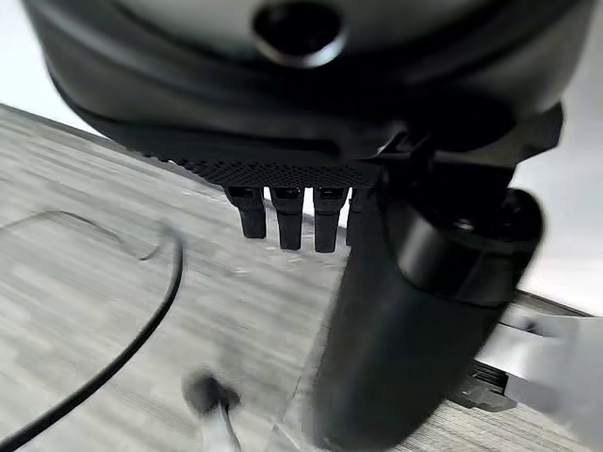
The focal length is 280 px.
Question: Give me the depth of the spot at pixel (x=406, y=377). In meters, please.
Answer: 0.072 meters, roughly.

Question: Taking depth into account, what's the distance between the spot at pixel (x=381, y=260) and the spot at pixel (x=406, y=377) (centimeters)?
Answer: Straight line: 3.2 centimeters.

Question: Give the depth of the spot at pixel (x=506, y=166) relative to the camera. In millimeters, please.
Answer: Its depth is about 61 millimeters.

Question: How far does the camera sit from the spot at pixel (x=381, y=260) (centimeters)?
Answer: I'd say 6.4 centimeters.

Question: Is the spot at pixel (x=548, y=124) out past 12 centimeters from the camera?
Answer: no

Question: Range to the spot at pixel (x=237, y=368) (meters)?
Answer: Roughly 0.658 meters from the viewpoint.

